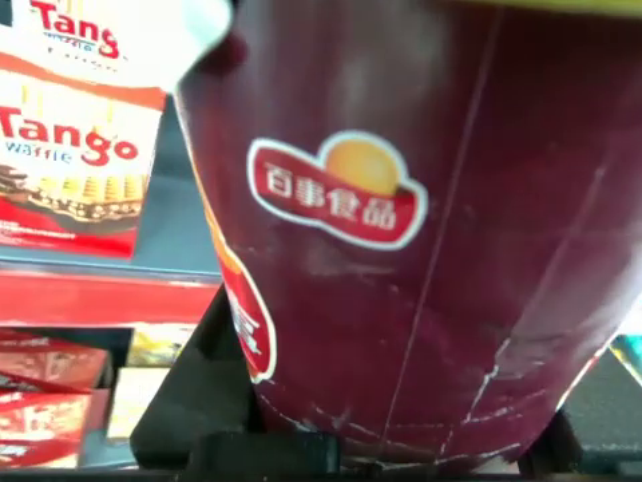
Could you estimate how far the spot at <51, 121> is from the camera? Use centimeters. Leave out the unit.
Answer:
25.3
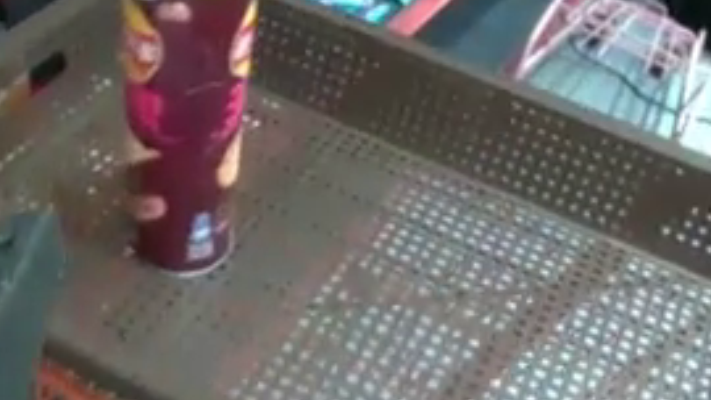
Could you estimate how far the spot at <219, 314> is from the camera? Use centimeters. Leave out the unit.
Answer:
51.4
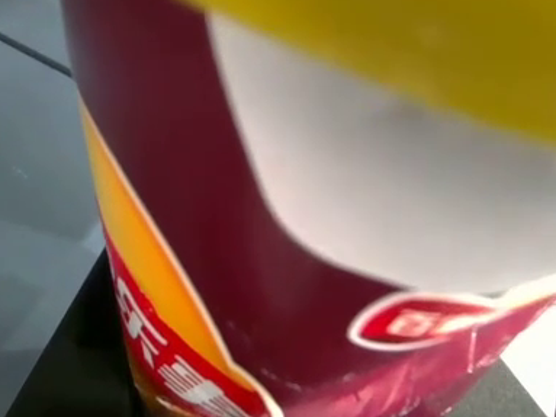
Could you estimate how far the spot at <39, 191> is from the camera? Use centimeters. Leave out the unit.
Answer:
20.9
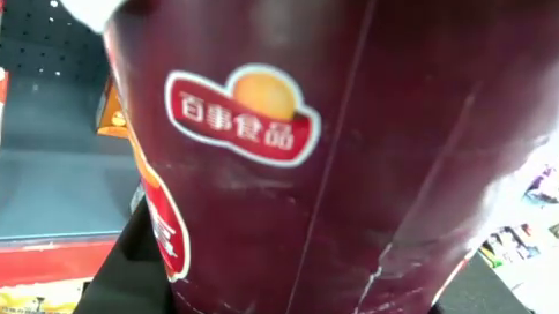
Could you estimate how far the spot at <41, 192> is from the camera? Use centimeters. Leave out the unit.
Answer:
34.6
